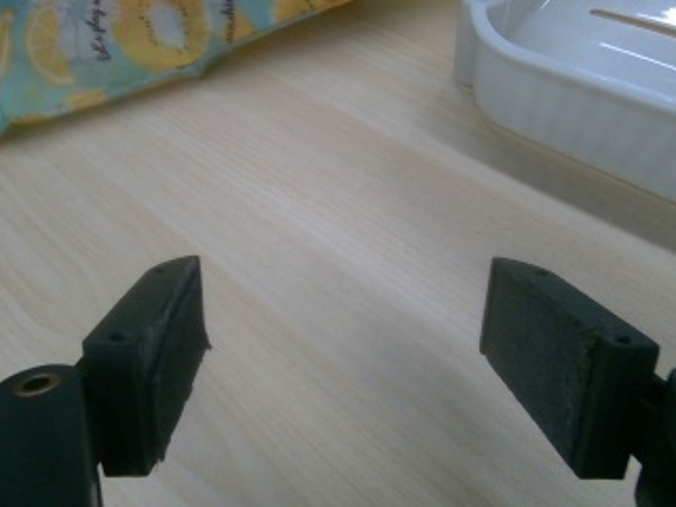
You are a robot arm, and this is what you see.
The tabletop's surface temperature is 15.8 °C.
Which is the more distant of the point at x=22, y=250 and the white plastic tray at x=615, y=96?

The point at x=22, y=250 is further.

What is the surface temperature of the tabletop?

The tabletop's surface temperature is 15.8 °C.

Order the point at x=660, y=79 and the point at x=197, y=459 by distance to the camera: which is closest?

Pretty sure it's the point at x=197, y=459.

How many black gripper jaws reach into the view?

Two jaws

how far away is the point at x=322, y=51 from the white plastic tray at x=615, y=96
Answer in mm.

Estimated: 122 millimetres.

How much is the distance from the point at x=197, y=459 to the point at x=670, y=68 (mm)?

It comes to 216 millimetres.

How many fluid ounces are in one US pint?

16 fluid ounces

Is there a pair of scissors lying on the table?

No, there are no scissors on the table.

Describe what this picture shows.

Black gripper jaws are held over a pale wood-grain tabletop, with a lemon-patterned package at the top left and a white tray-like container at the top right.

